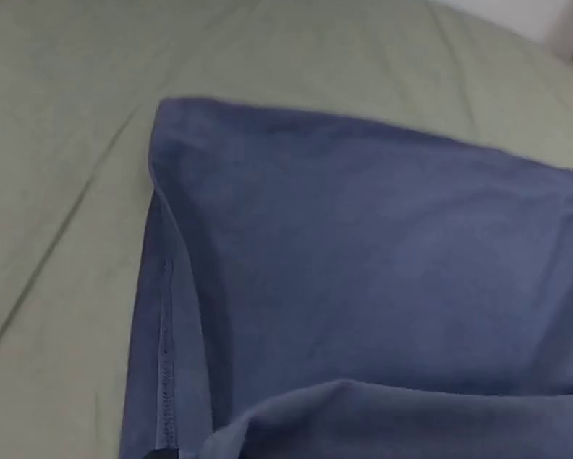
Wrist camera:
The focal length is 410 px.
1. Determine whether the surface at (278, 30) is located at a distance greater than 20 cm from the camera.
yes
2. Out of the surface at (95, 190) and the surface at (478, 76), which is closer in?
the surface at (95, 190)
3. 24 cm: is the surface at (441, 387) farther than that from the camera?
no
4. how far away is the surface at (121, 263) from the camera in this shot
19.3 cm
